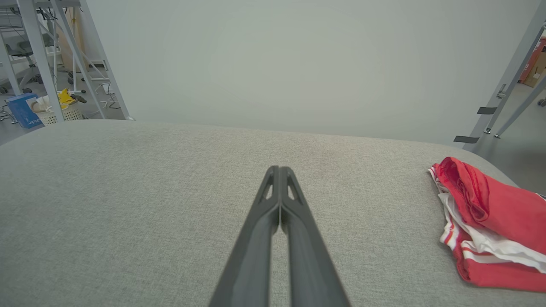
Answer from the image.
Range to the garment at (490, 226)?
0.212 metres.
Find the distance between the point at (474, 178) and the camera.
0.263 metres.
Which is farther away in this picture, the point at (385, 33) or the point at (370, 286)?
The point at (385, 33).
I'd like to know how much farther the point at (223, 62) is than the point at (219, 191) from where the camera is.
0.335 metres.
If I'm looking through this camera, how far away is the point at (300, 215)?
0.075 metres.
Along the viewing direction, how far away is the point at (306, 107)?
0.654 metres.
